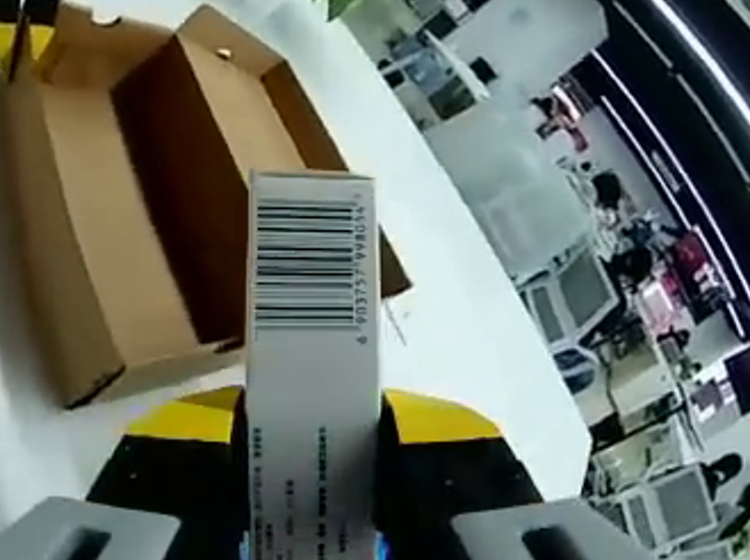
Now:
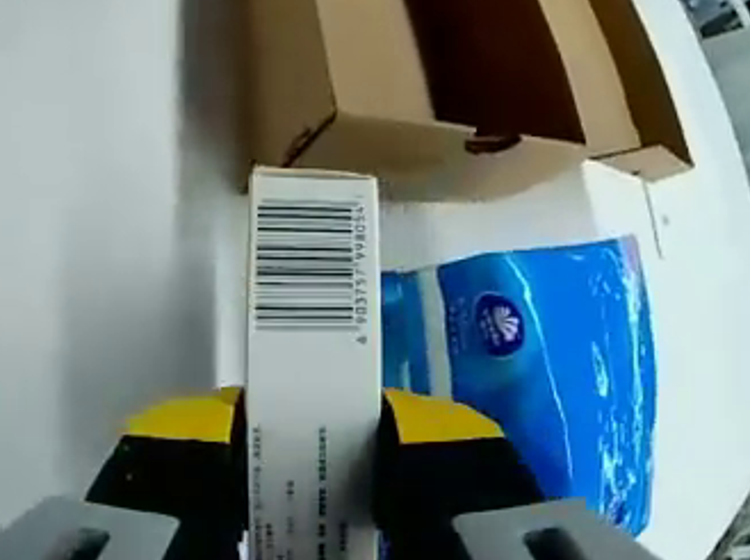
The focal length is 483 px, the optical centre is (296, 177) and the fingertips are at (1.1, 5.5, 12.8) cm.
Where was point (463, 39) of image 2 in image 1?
[197, 233]
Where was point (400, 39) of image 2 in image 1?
[148, 245]
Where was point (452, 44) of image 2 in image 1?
[189, 237]
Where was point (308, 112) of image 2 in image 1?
[97, 351]
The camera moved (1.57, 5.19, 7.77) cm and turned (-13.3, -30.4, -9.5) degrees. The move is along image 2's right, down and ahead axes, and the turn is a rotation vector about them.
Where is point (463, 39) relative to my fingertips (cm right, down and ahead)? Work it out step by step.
Same point in image 1: (197, 233)
Lens distortion: too large to triangulate
Depth by eye ≈ 31.0 cm
Right of the camera ≈ 11.6 cm
Down from the camera ≈ -9.5 cm
From the fingertips = (right, down, depth) − fingertips = (11.6, -9.5, 31.0) − (1.1, 5.5, 12.8) = (10.5, -15.0, 18.2) cm
Would the fingertips close on that exact spot? no
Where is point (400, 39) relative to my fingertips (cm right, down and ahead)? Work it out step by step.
Same point in image 1: (148, 245)
Lens distortion: too large to triangulate
Depth by eye ≈ 31.6 cm
Right of the camera ≈ 7.1 cm
Down from the camera ≈ -9.4 cm
From the fingertips = (right, down, depth) − fingertips = (7.1, -9.4, 31.6) − (1.1, 5.5, 12.8) = (6.0, -14.9, 18.8) cm
Would the fingertips close on that exact spot? no
